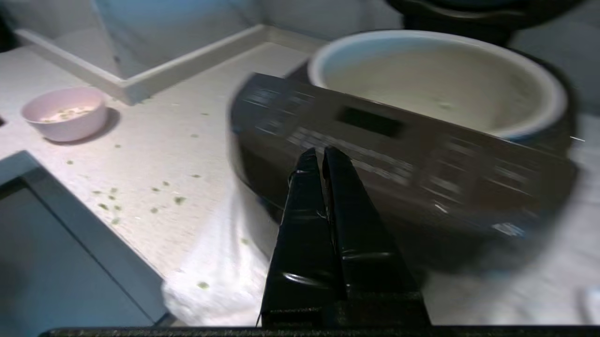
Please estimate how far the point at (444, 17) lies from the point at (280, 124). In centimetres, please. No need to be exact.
approximately 31 centimetres
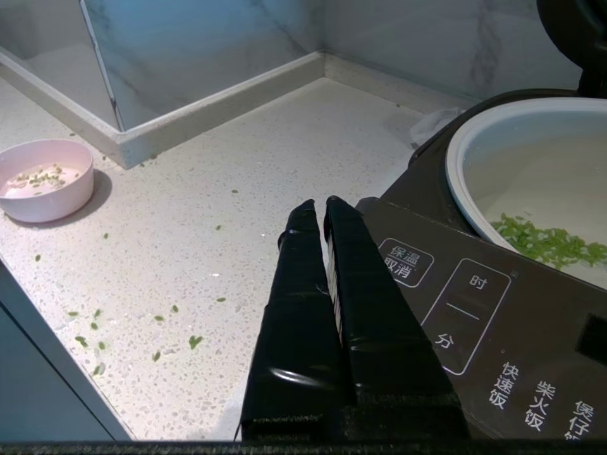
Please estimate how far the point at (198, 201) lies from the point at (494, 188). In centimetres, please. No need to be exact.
approximately 32 centimetres
